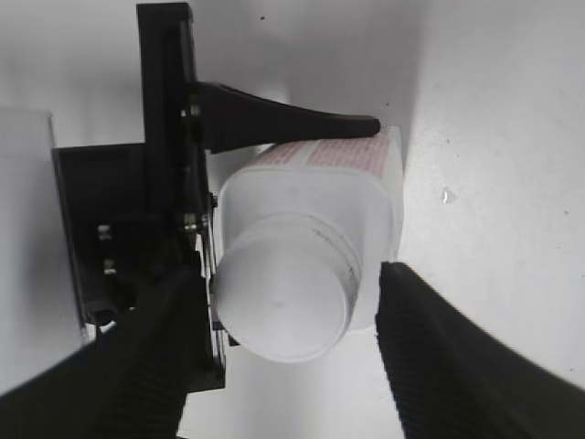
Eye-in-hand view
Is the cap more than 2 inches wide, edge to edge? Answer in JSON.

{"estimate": false}

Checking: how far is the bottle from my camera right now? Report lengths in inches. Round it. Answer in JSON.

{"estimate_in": 5}

